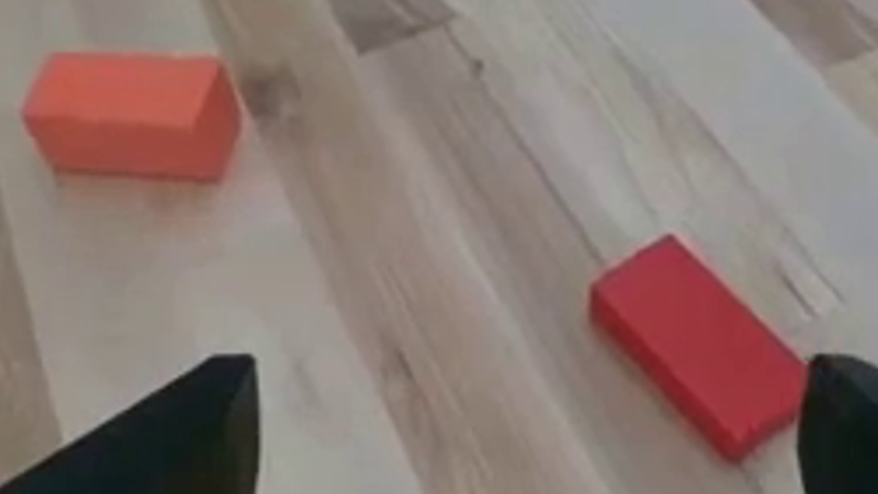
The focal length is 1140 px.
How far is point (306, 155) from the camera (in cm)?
38.1
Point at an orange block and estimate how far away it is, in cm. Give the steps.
Position in the image: (131, 113)
Edges: (26, 107), (239, 121)
Span in pixels = √((239 - 26)² + (121 - 107)²) = 213 px
Physical span ≈ 6.8 cm
Depth = focal length × physical span / span in pixels = 1140 × 6.8 / 213 = 36.4 cm
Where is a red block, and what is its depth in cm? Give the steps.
Position in the image: (669, 310)
Edges: (659, 385), (740, 303)
Span in pixels = √((740 - 659)² + (385 - 303)²) = 115 px
Physical span ≈ 3.2 cm
Depth = focal length × physical span / span in pixels = 1140 × 3.2 / 115 = 31.7 cm
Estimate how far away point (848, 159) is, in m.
0.354
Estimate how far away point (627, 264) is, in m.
0.323
